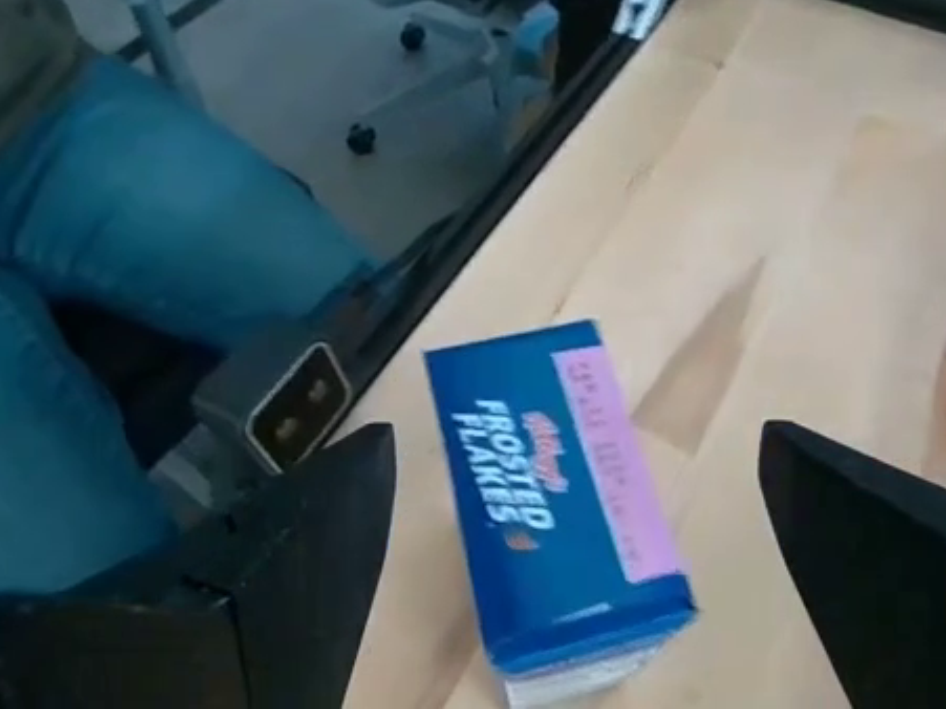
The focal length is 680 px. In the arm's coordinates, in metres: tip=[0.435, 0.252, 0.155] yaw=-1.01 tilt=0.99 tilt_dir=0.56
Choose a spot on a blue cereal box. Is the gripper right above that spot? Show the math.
Blue cereal box: at (584, 600)
Going straight down, the gripper lands at: (572, 528)
Error right in the picture ≈ 0.002 m
Error up in the picture ≈ -0.014 m
Picture right, in the arm's axes = (cos(yaw), sin(yaw)) = (cos(-1.01), sin(-1.01)) = (0.532, -0.847)
Picture up, in the arm's axes = (-sin(yaw), cos(yaw)) = (0.847, 0.532)
Move = error right × picture right + error up × picture up = 0.002 × (0.532, -0.847) + (-0.014) × (0.847, 0.532) = (-0.011, -0.009) m
Goal = tip + move = (0.435, 0.252) + (-0.011, -0.009) = (0.424, 0.243) m
Distance to move = √((-0.011)² + (-0.009)²) = 0.014 m
Lined up (within 0.02 m)? 0.014 < 0.02, so yes
